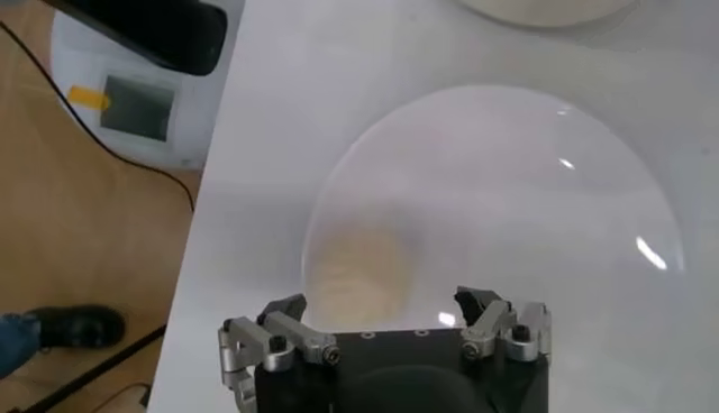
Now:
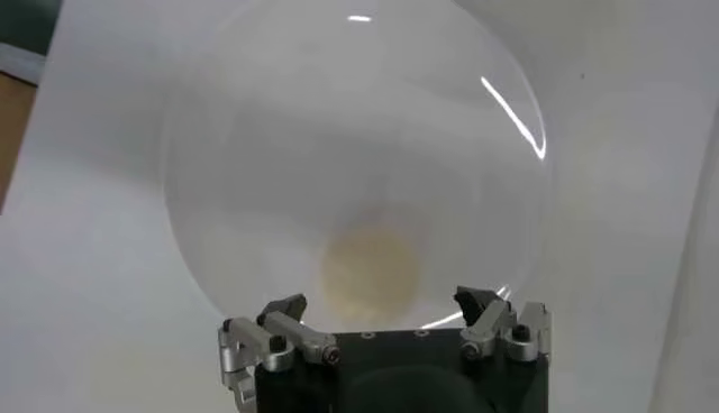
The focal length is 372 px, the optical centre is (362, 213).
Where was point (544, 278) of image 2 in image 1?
[676, 371]
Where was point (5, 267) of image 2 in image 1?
[170, 371]
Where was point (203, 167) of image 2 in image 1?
[332, 276]
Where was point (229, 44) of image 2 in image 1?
[351, 164]
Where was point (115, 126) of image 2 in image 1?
[254, 242]
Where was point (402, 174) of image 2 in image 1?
[516, 270]
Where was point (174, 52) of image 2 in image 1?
[301, 172]
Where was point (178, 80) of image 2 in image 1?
[305, 196]
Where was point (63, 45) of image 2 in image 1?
[212, 176]
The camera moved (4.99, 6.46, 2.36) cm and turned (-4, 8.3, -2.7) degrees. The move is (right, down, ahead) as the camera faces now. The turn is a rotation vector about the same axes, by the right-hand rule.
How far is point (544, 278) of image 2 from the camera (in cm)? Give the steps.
Same point in image 1: (676, 371)
Lens distortion: small
Corrected for the turn = (676, 371) rotated by (4, -8.3, 2.7) degrees = (581, 339)
Shift in y = 339 - 278 = 61 px
Pixels from centre = 339 - 213 = 126 px
Depth = (focal length × move down - pixels from centre × move ahead) / shift = (372 × 6.46 - 126 × 2.36) / 61 = (2403.12 - 297.36) / 61 = 2105.76 / 61 = 34.5 cm
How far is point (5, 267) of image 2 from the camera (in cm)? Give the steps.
Same point in image 1: (170, 371)
Lens distortion: small
Corrected for the turn = (170, 371) rotated by (4, -8.3, 2.7) degrees = (95, 343)
Shift in x = 95 - 5 = 90 px
Pixels from centre = 95 - 362 = -267 px
Depth = (focal length × move right - pixels from centre × move ahead) / shift = (372 × 4.99 - (-267) × 2.36) / 90 = (1856.28 - (-630.12)) / 90 = 2486.4 / 90 = 27.6 cm
